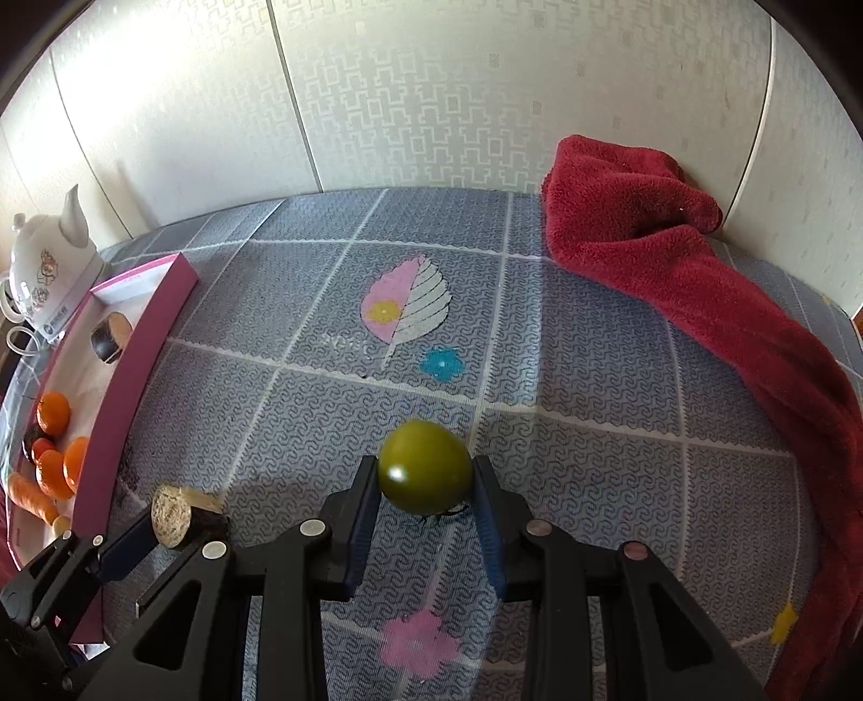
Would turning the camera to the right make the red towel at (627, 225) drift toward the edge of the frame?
No
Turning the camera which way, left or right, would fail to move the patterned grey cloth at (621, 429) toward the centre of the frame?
Left
